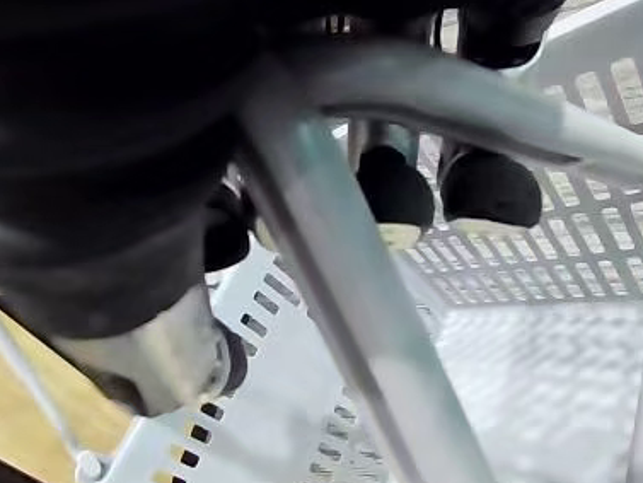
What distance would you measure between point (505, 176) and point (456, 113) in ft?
0.153

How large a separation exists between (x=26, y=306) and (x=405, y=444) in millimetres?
58

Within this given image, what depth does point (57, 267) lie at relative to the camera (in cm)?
6.0

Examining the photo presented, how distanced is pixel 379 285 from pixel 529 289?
1.118 ft

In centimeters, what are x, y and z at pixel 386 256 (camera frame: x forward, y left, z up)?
(7.3, -0.9, -0.2)

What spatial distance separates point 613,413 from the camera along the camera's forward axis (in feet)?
1.059

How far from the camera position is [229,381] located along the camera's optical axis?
102 millimetres

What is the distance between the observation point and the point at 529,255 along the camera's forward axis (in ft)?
1.159

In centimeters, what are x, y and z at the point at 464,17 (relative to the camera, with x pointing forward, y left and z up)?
(10.5, -2.8, 4.4)

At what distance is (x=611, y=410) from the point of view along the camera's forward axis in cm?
32.3

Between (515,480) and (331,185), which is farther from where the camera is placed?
(515,480)

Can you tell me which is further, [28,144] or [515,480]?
[515,480]

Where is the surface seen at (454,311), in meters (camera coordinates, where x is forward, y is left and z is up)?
(0.429, -0.109, -0.058)

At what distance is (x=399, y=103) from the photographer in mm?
76

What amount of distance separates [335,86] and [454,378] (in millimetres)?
364

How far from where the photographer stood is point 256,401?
1.014 feet

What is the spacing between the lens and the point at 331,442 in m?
0.342

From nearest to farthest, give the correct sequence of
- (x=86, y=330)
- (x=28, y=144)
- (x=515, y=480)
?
(x=28, y=144)
(x=86, y=330)
(x=515, y=480)

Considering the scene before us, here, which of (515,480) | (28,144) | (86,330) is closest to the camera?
(28,144)

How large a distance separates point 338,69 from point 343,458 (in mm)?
325

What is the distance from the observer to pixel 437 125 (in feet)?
0.273

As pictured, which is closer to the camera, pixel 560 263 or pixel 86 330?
pixel 86 330

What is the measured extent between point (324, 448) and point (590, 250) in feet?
0.691
